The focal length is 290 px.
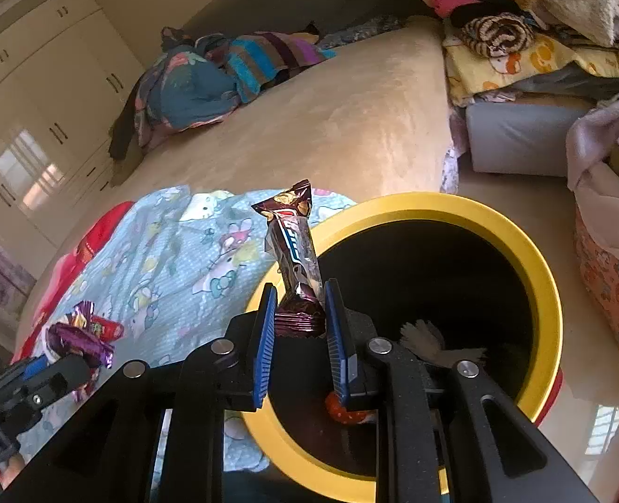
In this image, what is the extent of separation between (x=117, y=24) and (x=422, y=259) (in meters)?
3.546

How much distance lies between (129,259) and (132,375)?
572 mm

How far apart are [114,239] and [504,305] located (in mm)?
792

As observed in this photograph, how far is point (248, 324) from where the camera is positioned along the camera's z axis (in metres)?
0.094

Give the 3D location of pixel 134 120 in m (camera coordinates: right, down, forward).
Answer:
(-0.969, -0.710, 1.258)

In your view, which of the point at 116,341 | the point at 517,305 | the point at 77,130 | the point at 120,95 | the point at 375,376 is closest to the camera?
the point at 375,376

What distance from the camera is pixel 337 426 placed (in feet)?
0.975

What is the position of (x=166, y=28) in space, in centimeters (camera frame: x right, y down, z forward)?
(-97.2, -150.8, 134.5)

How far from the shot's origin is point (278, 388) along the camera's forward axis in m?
0.243

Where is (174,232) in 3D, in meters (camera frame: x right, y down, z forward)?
(-0.241, -0.030, 0.477)

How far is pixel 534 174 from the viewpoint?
0.652 m

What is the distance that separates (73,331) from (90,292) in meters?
0.619

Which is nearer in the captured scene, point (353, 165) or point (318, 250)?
point (318, 250)

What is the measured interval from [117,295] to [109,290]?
0.057 metres

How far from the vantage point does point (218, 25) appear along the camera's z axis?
138.3 cm

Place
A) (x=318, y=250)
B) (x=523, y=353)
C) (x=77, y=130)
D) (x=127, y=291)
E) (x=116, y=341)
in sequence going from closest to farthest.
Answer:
(x=523, y=353), (x=318, y=250), (x=116, y=341), (x=127, y=291), (x=77, y=130)

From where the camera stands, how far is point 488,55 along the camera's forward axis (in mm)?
507

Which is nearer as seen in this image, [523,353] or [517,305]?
[523,353]

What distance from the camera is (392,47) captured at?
69.3 cm

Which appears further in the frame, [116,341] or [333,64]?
[333,64]

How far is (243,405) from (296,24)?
5.473ft

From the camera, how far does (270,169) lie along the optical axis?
51.6 centimetres

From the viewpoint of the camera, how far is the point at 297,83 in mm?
843
